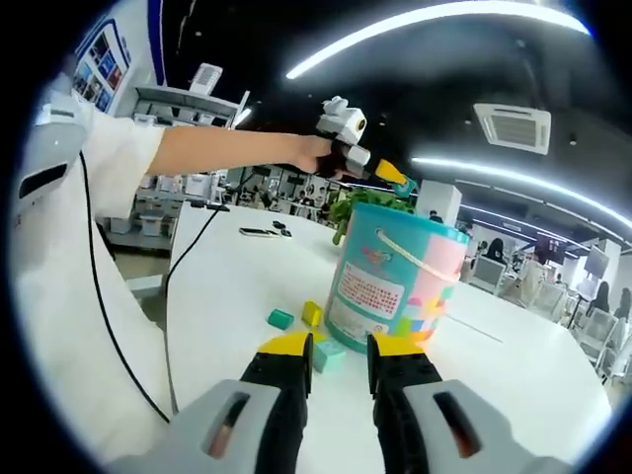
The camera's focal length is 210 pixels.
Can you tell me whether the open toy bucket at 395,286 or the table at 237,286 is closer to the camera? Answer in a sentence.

Checking the open toy bucket at 395,286 against the table at 237,286, the one with less depth is the open toy bucket.

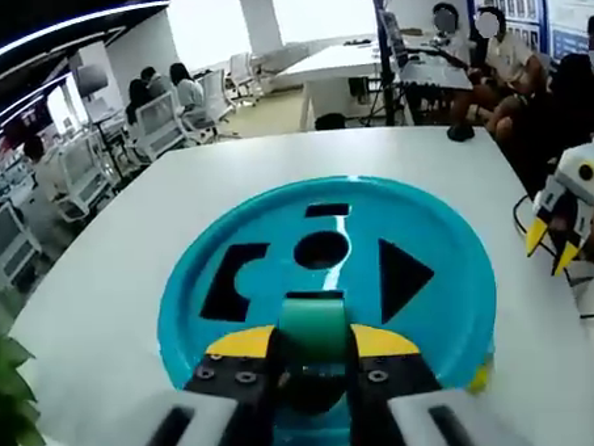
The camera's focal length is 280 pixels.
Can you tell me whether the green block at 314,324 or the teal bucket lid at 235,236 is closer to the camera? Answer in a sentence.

Checking the green block at 314,324 against the teal bucket lid at 235,236, the one with less depth is the green block.

